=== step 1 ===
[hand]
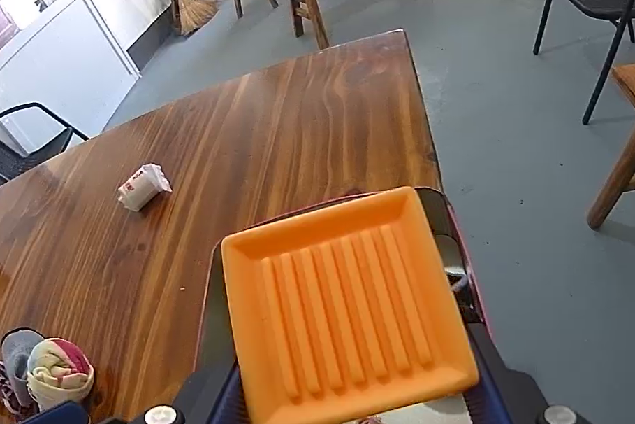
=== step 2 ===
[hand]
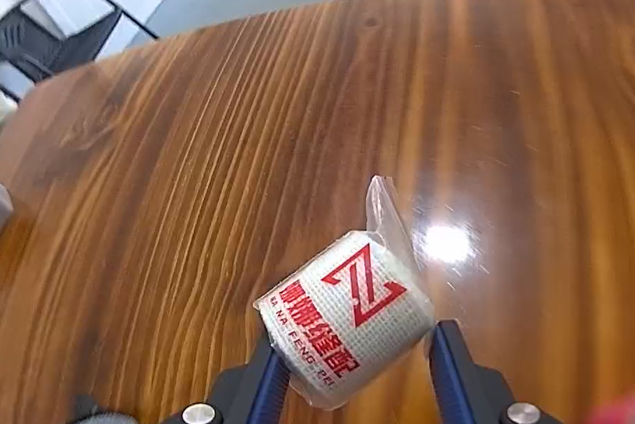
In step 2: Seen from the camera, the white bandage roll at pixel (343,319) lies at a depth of 10.5 centimeters.
